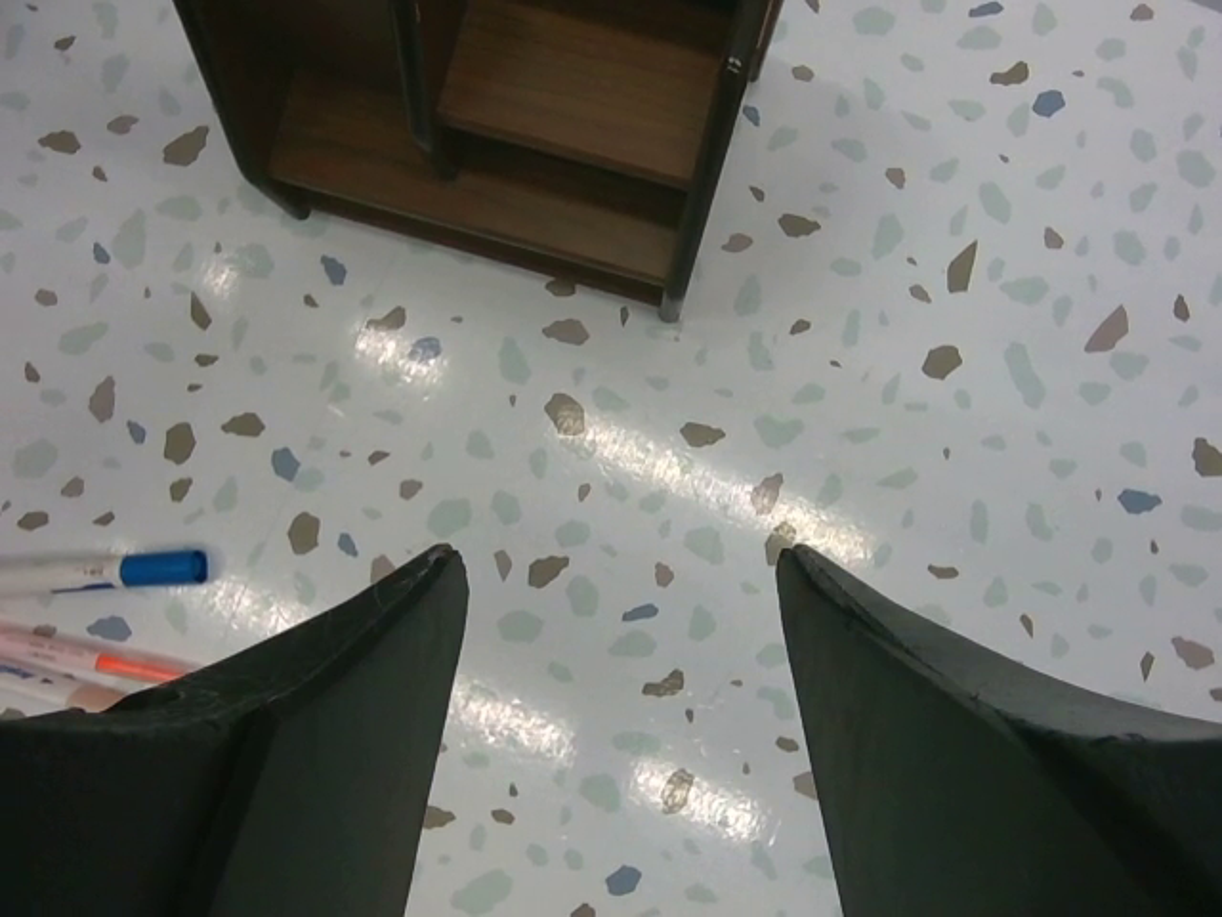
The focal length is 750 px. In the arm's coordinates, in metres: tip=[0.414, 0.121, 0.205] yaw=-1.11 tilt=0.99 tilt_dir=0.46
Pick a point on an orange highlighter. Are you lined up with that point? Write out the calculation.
Orange highlighter: pixel (58, 654)
Going straight down, the gripper lands at: (620, 556)
Gap right in the picture ≈ -0.246 m
Gap up in the picture ≈ -0.044 m
Picture right, in the arm's axes = (cos(yaw), sin(yaw)) = (cos(-1.11), sin(-1.11)) = (0.445, -0.896)
Picture up, in the arm's axes = (-sin(yaw), cos(yaw)) = (0.896, 0.445)
Move = gap right × picture right + gap up × picture up = -0.246 × (0.445, -0.896) + (-0.044) × (0.896, 0.445) = (-0.149, 0.201) m
Goal = tip + move = (0.414, 0.121) + (-0.149, 0.201) = (0.265, 0.322) m
Length of the move = √((-0.149)² + 0.201²) = 0.250 m
Lined up (within 0.02 m)? 0.250 ≥ 0.02, so no
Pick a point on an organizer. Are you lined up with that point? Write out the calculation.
Organizer: pixel (541, 134)
Going straight down, the gripper lands at: (620, 556)
Gap right in the picture ≈ -0.028 m
Gap up in the picture ≈ 0.146 m
Picture right, in the arm's axes = (cos(yaw), sin(yaw)) = (cos(-1.11), sin(-1.11)) = (0.445, -0.896)
Picture up, in the arm's axes = (-sin(yaw), cos(yaw)) = (0.896, 0.445)
Move = gap right × picture right + gap up × picture up = -0.028 × (0.445, -0.896) + 0.146 × (0.896, 0.445) = (0.118, 0.090) m
Goal = tip + move = (0.414, 0.121) + (0.118, 0.090) = (0.532, 0.211) m
Length of the move = √(0.118² + 0.090²) = 0.148 m
Lined up (within 0.02 m)? 0.148 ≥ 0.02, so no
